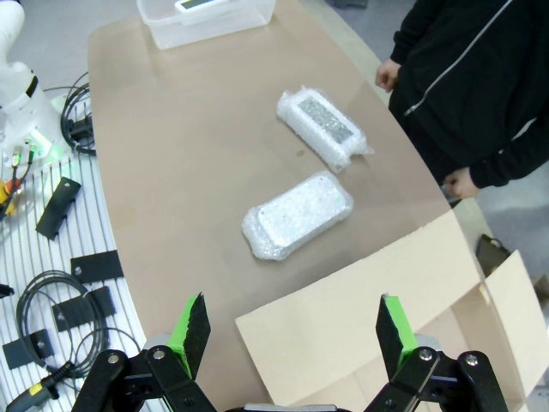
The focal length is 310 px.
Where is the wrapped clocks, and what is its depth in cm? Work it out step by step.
Pixel: (298, 215)
Endpoints: (248, 243), (346, 192)
Apparent size = sqrt((346 - 248)^2 + (243 - 192)^2) = 110 px
Actual size: about 17.3 cm
Depth = focal length * actual size / apparent size = 310 * 17.3 / 110 = 48.8 cm
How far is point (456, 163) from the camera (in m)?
0.66
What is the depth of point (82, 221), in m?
0.62
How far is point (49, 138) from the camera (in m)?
0.63
